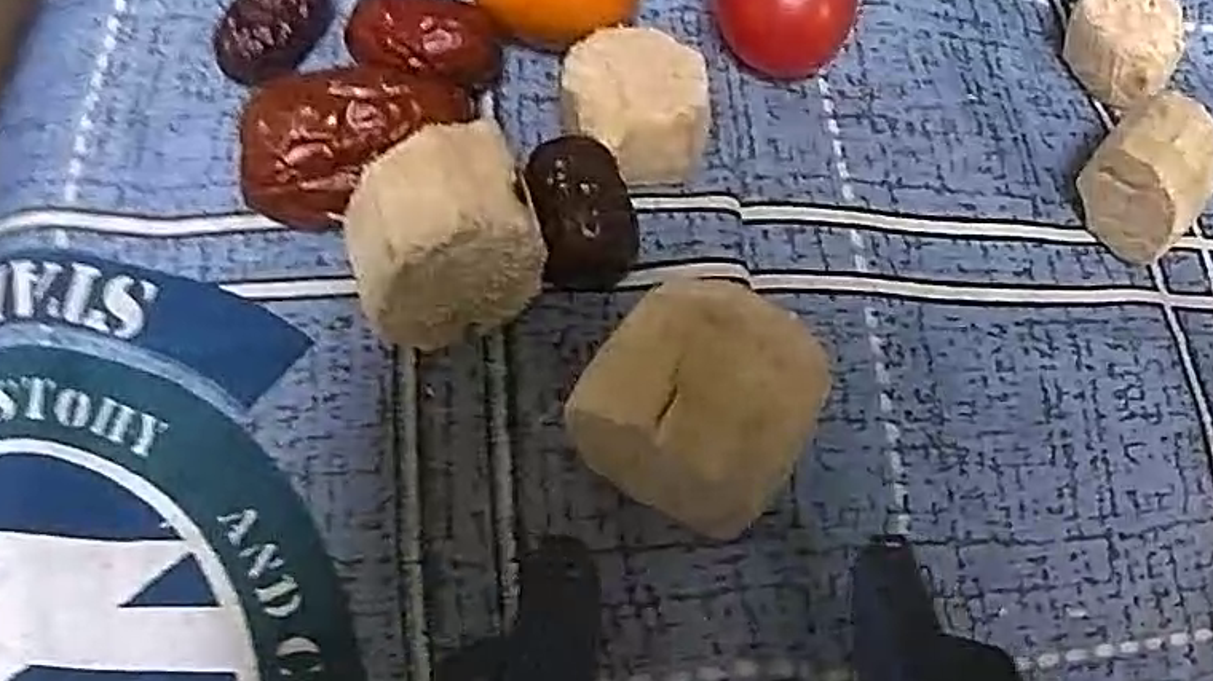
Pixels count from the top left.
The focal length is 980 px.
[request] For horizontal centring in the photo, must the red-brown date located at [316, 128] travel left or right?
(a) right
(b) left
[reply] a
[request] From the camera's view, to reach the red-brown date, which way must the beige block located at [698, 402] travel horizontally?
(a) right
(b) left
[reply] b
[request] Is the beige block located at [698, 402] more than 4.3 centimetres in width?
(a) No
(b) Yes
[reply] a
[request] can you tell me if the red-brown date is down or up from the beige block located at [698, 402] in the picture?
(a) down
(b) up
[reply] b
